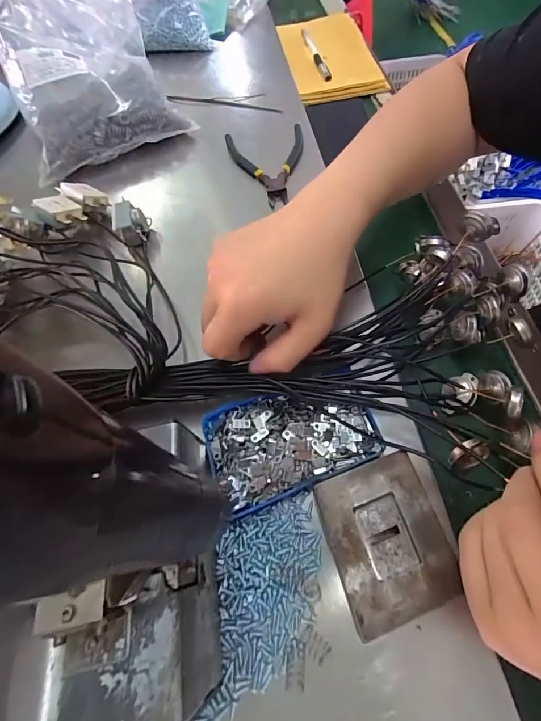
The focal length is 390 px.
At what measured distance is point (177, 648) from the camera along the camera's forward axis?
0.634 ft

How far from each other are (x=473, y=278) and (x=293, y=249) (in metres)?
0.15

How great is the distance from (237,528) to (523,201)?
111.9 centimetres

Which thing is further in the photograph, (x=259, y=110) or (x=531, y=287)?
(x=531, y=287)

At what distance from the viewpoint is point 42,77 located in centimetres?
40.4

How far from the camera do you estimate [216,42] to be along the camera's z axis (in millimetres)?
528

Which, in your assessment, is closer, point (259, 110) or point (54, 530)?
point (54, 530)

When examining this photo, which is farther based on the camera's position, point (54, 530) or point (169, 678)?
point (169, 678)

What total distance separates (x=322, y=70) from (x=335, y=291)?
0.44 metres

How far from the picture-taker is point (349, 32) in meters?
0.51

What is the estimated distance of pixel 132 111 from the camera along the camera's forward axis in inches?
16.22

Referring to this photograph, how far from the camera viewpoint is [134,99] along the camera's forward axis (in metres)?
0.41

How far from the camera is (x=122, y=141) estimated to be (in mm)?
429

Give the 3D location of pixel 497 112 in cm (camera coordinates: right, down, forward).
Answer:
(18.7, -20.4, 26.7)

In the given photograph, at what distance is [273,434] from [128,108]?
1.259ft

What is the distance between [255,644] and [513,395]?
213mm

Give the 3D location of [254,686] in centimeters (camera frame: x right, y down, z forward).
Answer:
(-0.4, 17.0, 24.8)

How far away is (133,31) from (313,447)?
53.0cm

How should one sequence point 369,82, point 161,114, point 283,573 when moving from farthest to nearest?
point 369,82
point 161,114
point 283,573

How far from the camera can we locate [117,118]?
1.343 ft

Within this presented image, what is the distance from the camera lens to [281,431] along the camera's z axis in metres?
0.29

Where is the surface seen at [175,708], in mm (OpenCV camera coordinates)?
(-33, 132, 187)

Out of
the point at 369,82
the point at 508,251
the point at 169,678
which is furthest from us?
the point at 508,251
